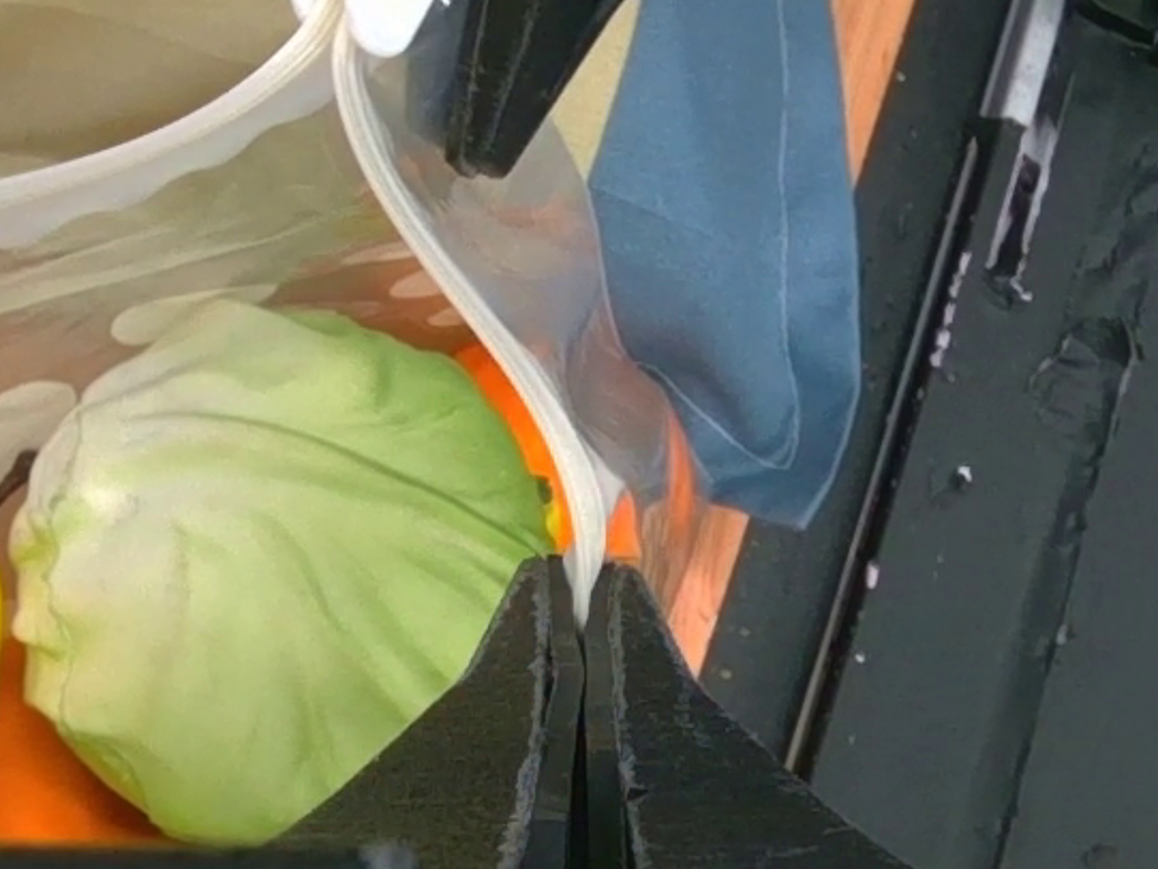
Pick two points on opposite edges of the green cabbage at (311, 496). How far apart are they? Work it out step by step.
Real span ≈ 8.0 cm
Opposite edges: (60, 729), (455, 364)
Apparent span = √((455 - 60)² + (729 - 364)²) = 538 px
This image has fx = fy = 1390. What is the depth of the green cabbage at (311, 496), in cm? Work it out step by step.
Distance = focal length · real span / apparent span = 1390 · 8.0 / 538 = 20.7 cm
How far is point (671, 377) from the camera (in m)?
0.36
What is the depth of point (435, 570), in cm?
20.8
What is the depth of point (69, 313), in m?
0.21
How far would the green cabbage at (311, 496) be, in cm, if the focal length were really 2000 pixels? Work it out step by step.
Distance = focal length · real span / apparent span = 2000 · 8.0 / 538 = 29.7 cm
